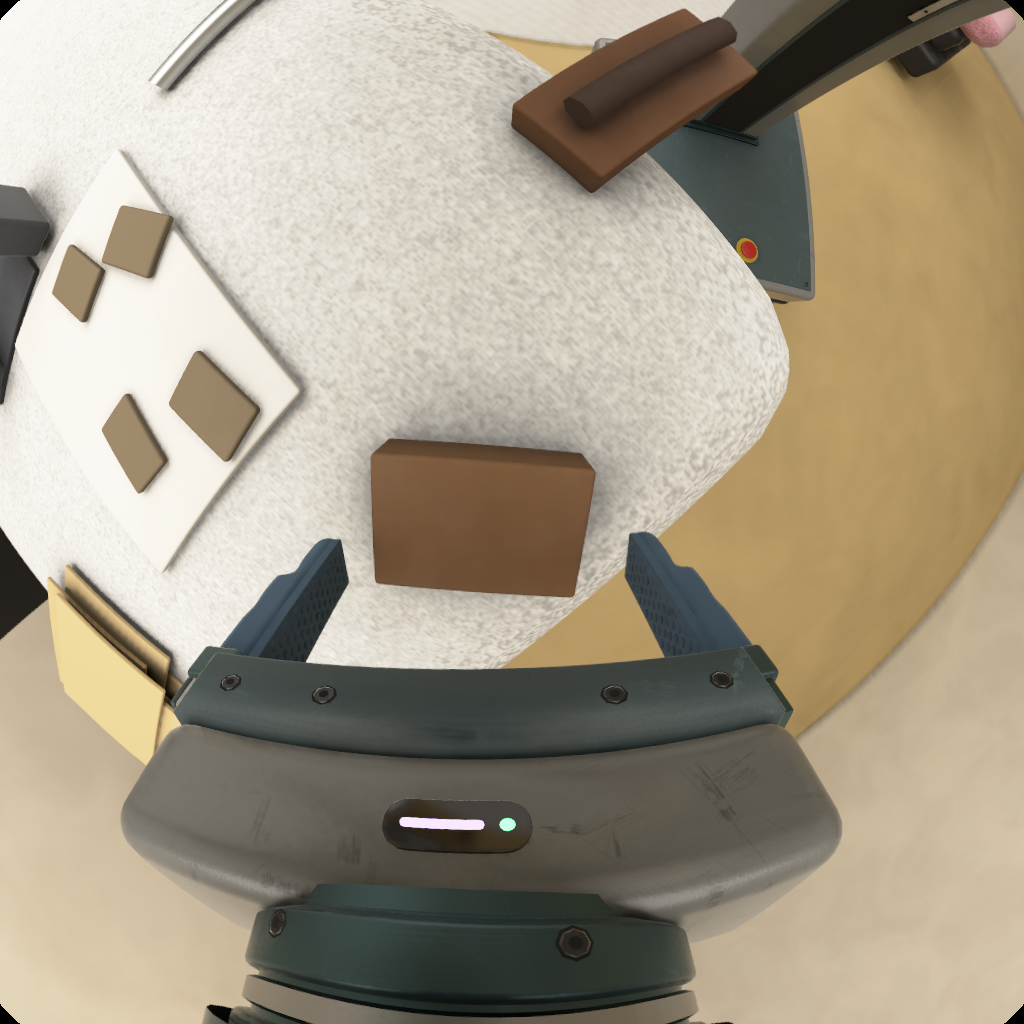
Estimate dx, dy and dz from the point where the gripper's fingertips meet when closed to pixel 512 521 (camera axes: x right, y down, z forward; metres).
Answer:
(0.011, -0.014, 0.010)

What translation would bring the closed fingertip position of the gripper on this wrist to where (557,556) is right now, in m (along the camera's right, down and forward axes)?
(0.030, 0.001, 0.017)

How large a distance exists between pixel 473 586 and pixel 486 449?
5.9 centimetres

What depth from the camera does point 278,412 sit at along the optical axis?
173 millimetres

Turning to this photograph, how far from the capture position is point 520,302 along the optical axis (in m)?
0.17

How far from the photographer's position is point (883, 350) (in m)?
0.89

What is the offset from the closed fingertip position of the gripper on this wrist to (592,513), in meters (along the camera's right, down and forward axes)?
(0.050, -0.017, 0.044)

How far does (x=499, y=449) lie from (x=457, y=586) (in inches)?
2.44

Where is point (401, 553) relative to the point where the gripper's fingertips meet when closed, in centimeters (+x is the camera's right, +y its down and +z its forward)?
(-3.6, -0.1, 1.4)

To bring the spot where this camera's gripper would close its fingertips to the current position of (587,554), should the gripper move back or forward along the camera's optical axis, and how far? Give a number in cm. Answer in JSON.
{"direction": "forward", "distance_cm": 5.7}

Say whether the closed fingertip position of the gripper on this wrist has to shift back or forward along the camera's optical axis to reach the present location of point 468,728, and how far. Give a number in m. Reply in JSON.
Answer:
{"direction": "back", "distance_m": 0.102}

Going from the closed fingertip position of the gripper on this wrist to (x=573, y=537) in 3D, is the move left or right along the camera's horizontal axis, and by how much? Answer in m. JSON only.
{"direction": "right", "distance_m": 0.036}

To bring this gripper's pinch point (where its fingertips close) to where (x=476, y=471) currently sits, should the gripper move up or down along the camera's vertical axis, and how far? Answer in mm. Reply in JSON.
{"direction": "up", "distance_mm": 34}

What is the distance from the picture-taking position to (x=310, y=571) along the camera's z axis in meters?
0.13

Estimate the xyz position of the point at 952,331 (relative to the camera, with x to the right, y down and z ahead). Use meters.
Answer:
(1.577, -0.646, 0.842)

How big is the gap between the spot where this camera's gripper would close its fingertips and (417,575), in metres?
0.04

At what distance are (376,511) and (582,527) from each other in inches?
3.34

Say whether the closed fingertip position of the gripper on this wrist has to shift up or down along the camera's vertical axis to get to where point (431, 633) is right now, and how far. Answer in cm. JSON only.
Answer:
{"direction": "down", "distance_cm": 4.9}

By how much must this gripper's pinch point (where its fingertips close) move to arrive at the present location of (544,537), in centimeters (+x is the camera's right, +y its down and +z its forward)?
(2.4, -0.8, 1.3)

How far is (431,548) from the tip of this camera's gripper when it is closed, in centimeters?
2.7
